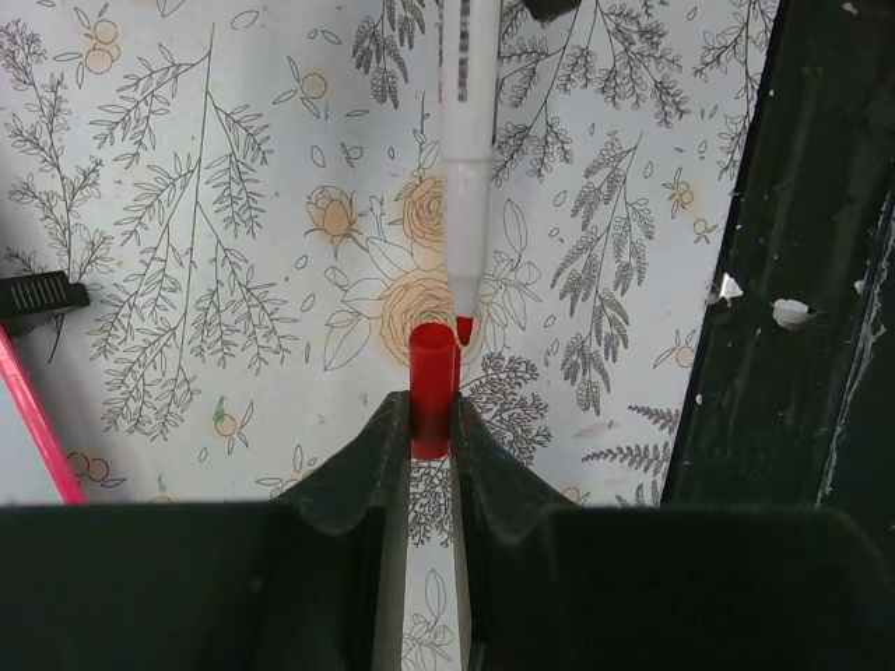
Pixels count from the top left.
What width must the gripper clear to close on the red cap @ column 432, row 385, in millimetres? Something like 11 millimetres.
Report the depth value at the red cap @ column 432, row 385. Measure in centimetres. It's about 13.2 centimetres away.
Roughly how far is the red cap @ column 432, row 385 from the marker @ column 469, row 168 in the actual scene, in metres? About 0.056 metres, straight-line.
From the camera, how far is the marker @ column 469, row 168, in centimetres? Somewhere near 9.3 centimetres.
